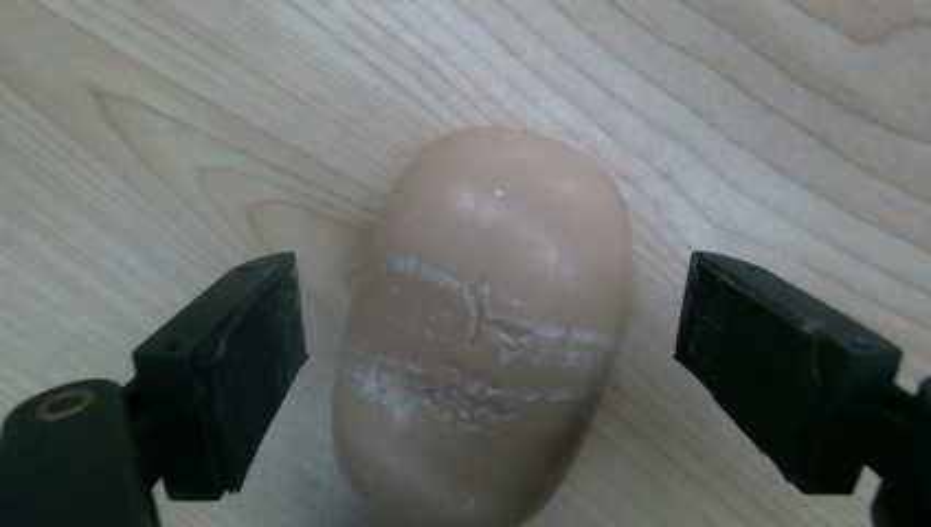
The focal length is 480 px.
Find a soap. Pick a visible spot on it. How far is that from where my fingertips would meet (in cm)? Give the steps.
Where the fingertips would meet: at (502, 290), depth ≈ 11.2 cm
Soap: at (484, 334), depth ≈ 7.7 cm
Ahead = object depth - fingertip depth = 7.7 - 11.2 = -3.5 cm
Right of the fingertips ≈ -0.6 cm
Down from the fingertips ≈ 0.5 cm
Total distance = √(ahead² + right² + down²) = √((-3.5)² + (-0.6)² + 0.5²) = 3.6 cm
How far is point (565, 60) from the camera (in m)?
0.11
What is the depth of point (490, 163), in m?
0.08
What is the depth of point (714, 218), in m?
0.12
